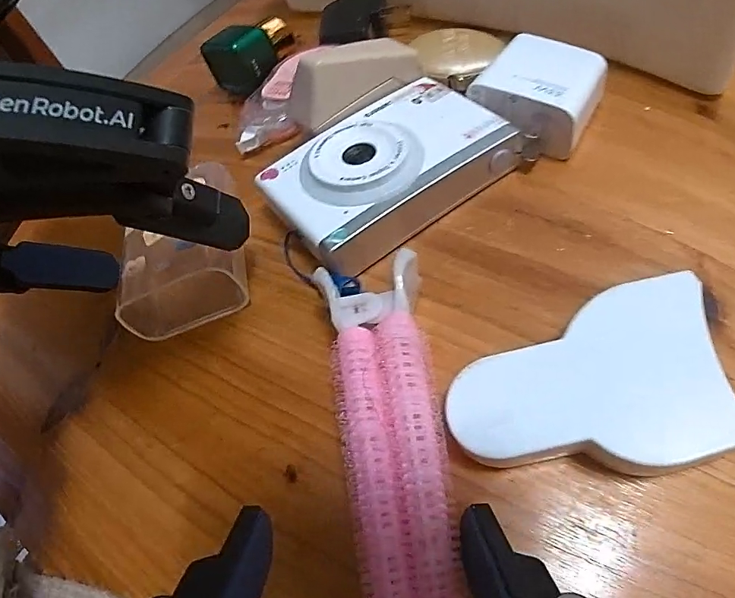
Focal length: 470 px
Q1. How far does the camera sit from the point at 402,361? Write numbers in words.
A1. one hundred nineteen millimetres

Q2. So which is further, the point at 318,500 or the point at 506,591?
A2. the point at 318,500

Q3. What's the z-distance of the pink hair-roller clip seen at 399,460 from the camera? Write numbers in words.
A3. one hundred nine millimetres

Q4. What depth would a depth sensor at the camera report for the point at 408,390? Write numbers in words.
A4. one hundred fifteen millimetres

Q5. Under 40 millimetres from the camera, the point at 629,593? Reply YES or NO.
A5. NO

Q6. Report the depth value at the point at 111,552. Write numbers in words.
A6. one hundred twenty-nine millimetres

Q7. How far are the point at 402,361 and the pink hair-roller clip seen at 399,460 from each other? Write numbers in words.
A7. twenty-five millimetres

